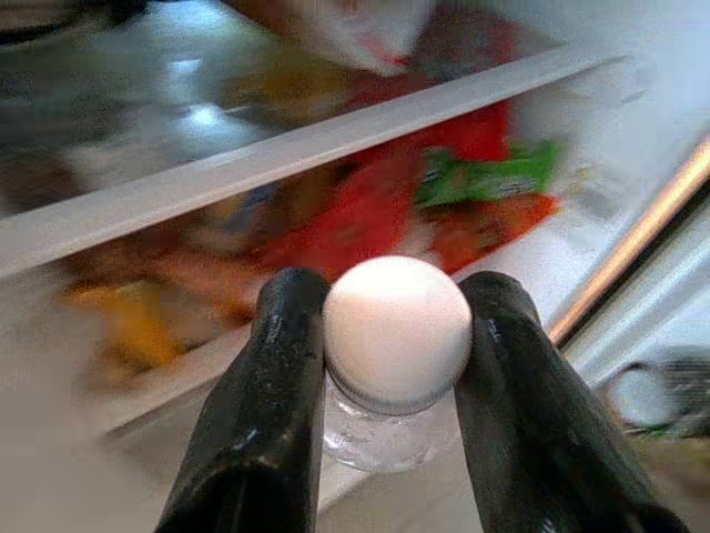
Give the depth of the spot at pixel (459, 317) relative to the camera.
8.2 centimeters
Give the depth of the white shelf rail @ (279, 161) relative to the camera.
26.7 centimeters
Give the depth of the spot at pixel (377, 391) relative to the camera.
7.8 centimeters
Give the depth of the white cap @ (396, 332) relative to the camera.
8.1 centimeters
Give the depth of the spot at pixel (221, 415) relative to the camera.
6.0 centimeters
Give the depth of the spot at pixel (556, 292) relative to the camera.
63.6 centimeters
